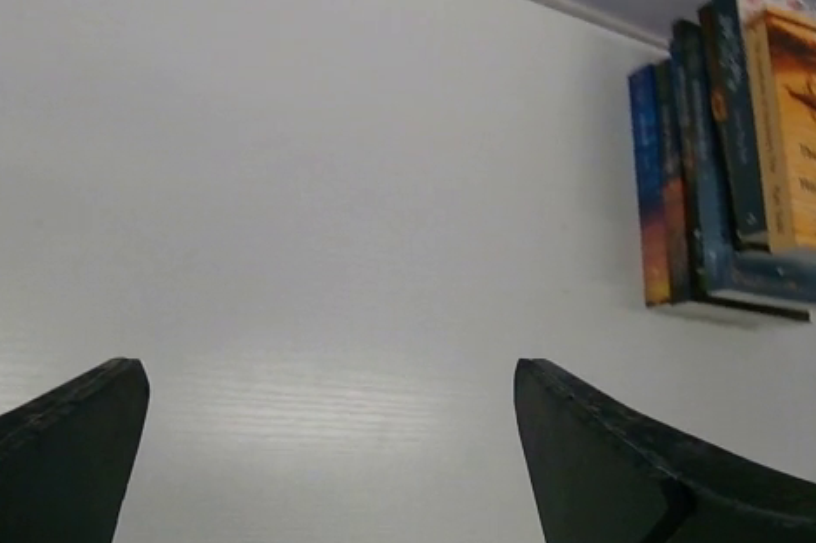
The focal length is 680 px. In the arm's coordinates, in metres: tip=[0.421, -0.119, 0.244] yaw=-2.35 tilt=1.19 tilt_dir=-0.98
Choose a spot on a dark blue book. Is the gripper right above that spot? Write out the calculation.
Dark blue book: at (726, 272)
Where the gripper would land: (139, 432)
Gap right in the image ≈ 0.380 m
Gap up in the image ≈ 0.115 m
Image right, in the arm's axes = (cos(yaw), sin(yaw)) = (cos(-2.35), sin(-2.35)) = (-0.703, -0.711)
Image up, in the arm's axes = (-sin(yaw), cos(yaw)) = (0.711, -0.703)
Move = gap right · image right + gap up · image up = 0.380 · (-0.703, -0.711) + 0.115 · (0.711, -0.703) = (-0.185, -0.351) m
Target = tip + move = (0.421, -0.119) + (-0.185, -0.351) = (0.236, -0.470) m
Length of the move = √((-0.185)² + (-0.351)²) = 0.397 m
Lined up (within 0.02 m)? 0.397 ≥ 0.02, so no
